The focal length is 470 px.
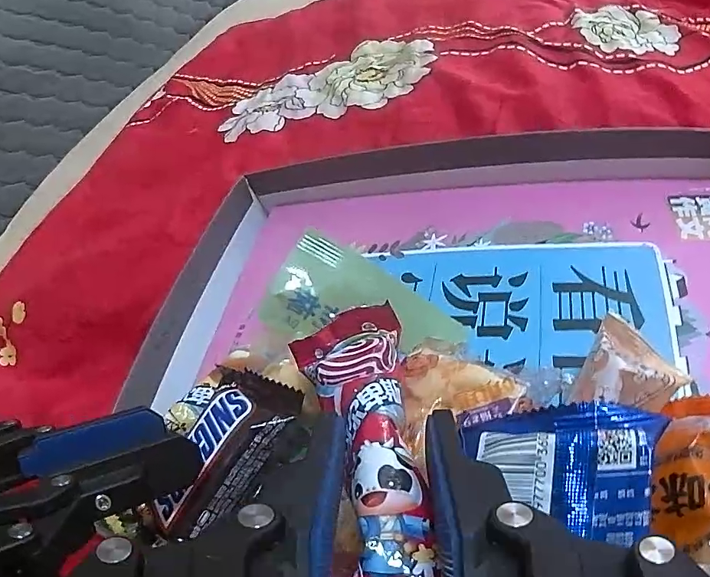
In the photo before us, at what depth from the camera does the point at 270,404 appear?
16.1 cm

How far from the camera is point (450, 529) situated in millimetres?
75

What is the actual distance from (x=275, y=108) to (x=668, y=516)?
0.403 m

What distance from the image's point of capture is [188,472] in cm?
13.8

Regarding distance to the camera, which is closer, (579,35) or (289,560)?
(289,560)

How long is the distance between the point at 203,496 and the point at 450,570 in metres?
0.104

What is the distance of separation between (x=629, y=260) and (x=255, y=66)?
449 millimetres

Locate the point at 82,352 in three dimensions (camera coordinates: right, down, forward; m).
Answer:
(-0.190, 0.042, 0.286)

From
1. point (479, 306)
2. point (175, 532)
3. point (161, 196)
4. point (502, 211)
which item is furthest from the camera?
point (161, 196)

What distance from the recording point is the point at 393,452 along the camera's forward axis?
0.356 feet

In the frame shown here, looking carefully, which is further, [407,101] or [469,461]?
[407,101]

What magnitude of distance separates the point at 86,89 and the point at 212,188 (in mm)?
509

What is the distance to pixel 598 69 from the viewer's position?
0.272 meters

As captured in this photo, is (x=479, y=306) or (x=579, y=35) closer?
(x=479, y=306)

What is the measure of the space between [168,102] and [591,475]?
1.829ft

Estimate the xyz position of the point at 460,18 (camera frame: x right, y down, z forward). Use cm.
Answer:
(9.6, -26.0, 38.9)

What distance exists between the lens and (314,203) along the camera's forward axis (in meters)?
0.289

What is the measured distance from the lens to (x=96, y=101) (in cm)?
64.8

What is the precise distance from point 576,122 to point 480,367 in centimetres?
18.6

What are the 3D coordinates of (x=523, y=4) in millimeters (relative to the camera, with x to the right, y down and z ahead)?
(155, -273, 368)

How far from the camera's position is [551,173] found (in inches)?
9.03

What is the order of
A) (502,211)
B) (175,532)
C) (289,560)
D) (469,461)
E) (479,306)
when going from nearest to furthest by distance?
1. (289,560)
2. (469,461)
3. (175,532)
4. (479,306)
5. (502,211)

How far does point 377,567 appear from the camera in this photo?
90mm
